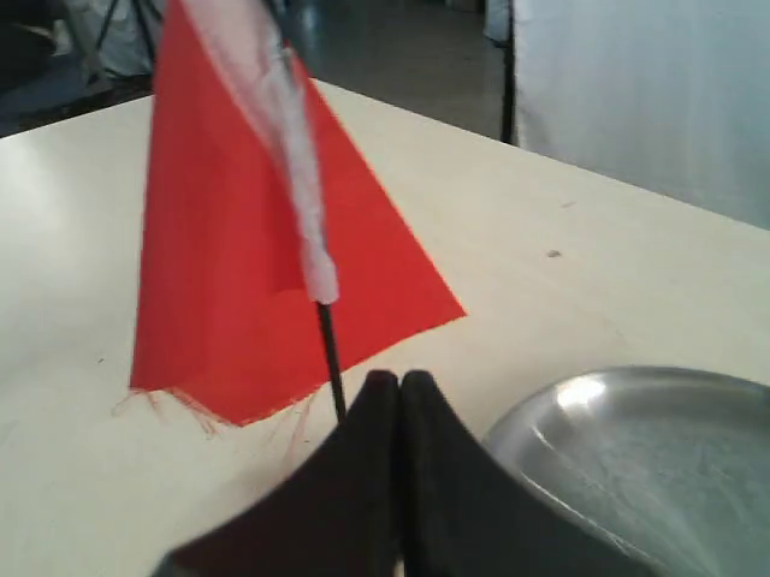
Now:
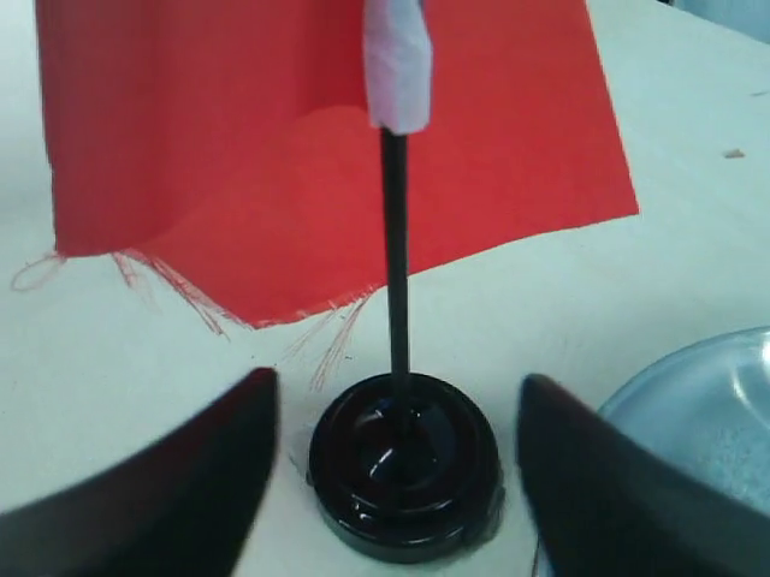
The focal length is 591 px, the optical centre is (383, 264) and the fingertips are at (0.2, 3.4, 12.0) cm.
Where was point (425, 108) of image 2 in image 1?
[335, 291]
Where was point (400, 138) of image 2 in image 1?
[325, 306]
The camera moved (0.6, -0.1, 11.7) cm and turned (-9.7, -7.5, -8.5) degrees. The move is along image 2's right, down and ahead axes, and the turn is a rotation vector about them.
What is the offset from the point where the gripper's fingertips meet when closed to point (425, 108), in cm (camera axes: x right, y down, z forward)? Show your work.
Same point in image 1: (335, 291)
Lens distortion: small
With the camera's turn undone = (335, 291) rotated by (9.7, 7.5, 8.5) degrees = (416, 189)
Parallax in y = 189 - 108 = 81 px
Pixels from centre = 189 - 264 = -75 px
Depth = (focal length · move down - pixels from centre · move ahead) / parallax = (591 · (-0.1) - (-75) · 11.7) / 81 = (-59.1 - (-877.5)) / 81 = 818.4 / 81 = 10.1 cm
Right of the camera = (x - centre x) · depth / focal length = (425 - 383) · 10.1 / 591 = 0.7 cm
Down from the camera = (y - centre y) · depth / focal length = (108 - 264) · 10.1 / 591 = -2.7 cm
Offset = (right, down, depth) - fingertips = (0.7, -2.7, 10.1) - (0.2, 3.4, 12.0) = (0.5, -6.1, -1.9) cm
If I closed now, would that point be between the fingertips? no
